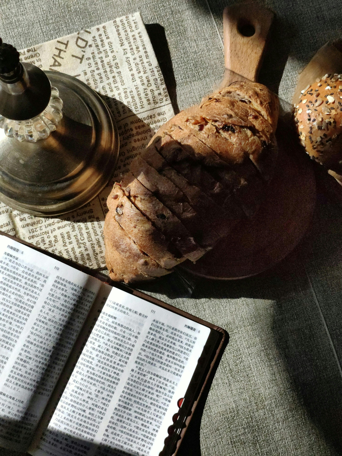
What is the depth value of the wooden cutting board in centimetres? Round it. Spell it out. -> Fifty-three centimetres.
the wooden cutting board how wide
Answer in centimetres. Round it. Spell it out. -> Eighteen centimetres.
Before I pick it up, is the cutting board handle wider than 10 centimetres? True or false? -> False.
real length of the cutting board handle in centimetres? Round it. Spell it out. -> Eight centimetres.
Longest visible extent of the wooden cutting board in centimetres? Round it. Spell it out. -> Twenty-nine centimetres.
